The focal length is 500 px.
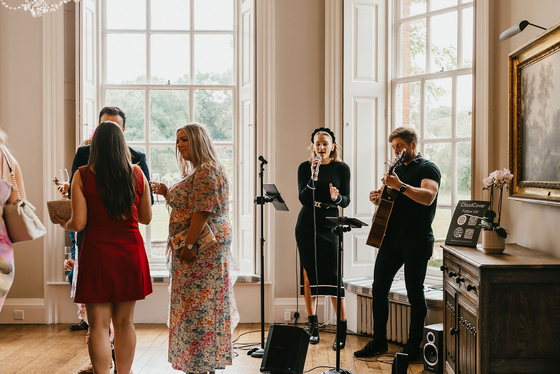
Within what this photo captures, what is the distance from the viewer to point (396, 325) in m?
3.90

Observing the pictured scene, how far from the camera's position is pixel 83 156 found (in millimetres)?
3507

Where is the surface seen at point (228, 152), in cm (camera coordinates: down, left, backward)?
(-34, 51, -498)

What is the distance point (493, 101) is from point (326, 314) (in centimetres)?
228

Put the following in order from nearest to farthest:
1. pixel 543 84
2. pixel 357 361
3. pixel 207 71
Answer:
1. pixel 543 84
2. pixel 357 361
3. pixel 207 71

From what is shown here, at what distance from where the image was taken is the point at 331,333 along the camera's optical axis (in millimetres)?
4258

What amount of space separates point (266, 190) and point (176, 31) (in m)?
2.38

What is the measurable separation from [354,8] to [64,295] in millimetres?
3677

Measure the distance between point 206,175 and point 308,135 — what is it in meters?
1.79

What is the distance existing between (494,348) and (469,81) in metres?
2.44

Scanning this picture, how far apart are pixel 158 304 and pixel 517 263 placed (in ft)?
10.9

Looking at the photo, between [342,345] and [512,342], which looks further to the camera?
[342,345]

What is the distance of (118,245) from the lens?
2.62 meters

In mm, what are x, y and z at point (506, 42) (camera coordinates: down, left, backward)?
(-979, -1537, -3357)

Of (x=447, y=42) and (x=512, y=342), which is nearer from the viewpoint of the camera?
(x=512, y=342)

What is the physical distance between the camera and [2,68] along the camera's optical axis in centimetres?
467

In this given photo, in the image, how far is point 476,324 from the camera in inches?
90.8

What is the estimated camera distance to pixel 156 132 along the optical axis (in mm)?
4961

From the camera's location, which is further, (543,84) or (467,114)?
(467,114)

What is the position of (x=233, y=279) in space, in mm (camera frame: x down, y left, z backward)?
(580, 291, -3140)

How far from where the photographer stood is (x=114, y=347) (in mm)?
2703

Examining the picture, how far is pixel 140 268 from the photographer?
8.76ft

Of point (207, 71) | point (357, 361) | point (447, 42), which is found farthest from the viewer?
point (207, 71)
